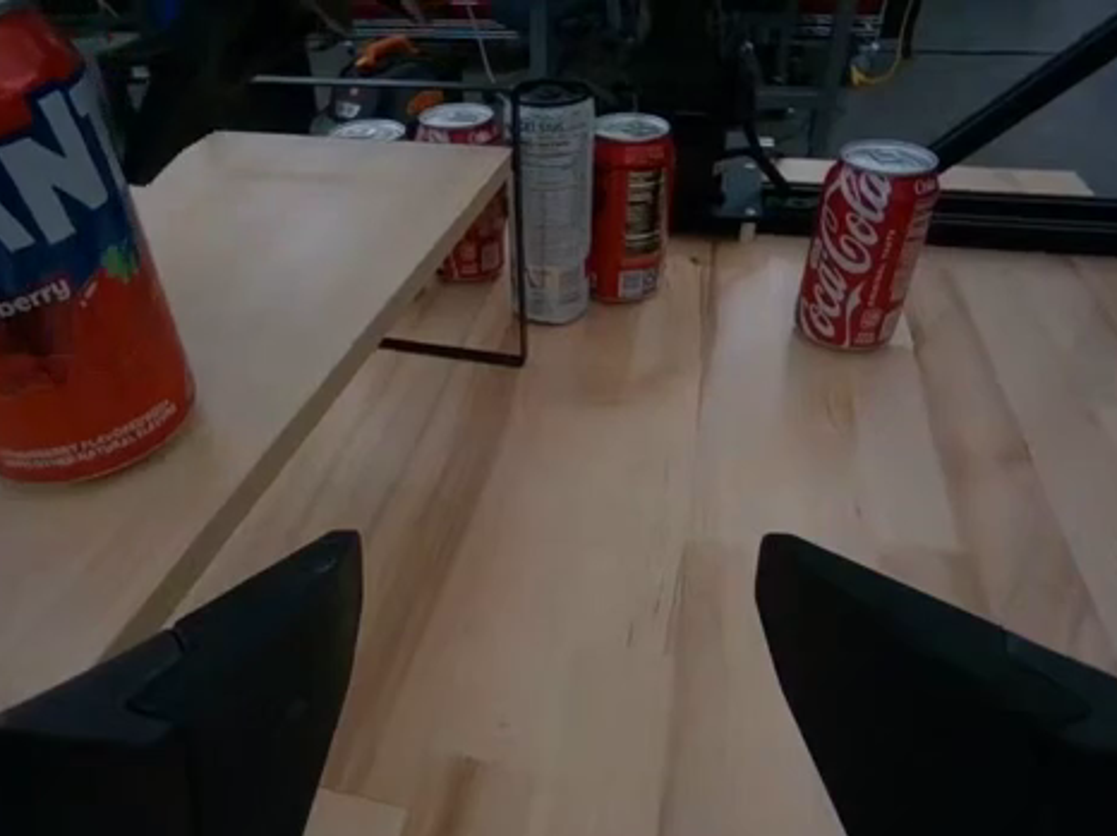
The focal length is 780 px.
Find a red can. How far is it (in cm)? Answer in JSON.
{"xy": [883, 178], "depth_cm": 44.8}
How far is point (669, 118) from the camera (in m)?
0.621
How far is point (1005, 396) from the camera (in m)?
0.474
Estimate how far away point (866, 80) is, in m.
3.225
